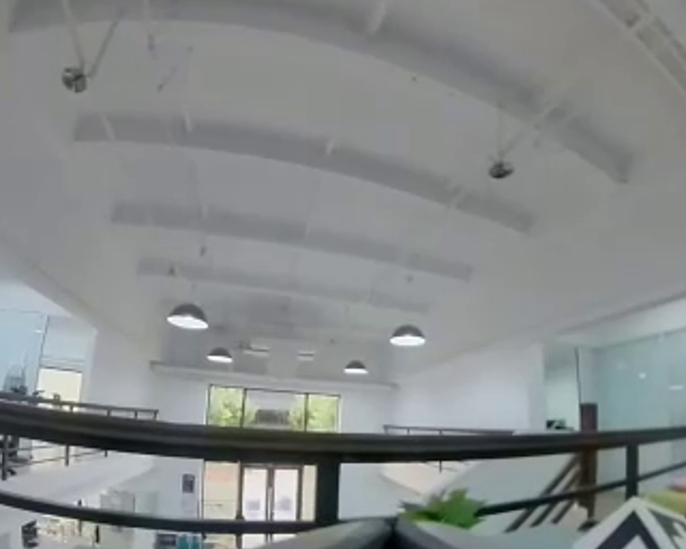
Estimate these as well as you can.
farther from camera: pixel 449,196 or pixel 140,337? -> pixel 140,337
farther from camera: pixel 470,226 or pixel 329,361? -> pixel 329,361
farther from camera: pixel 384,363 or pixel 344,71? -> pixel 384,363
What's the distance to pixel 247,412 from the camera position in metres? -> 5.40
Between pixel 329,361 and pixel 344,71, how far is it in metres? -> 4.76
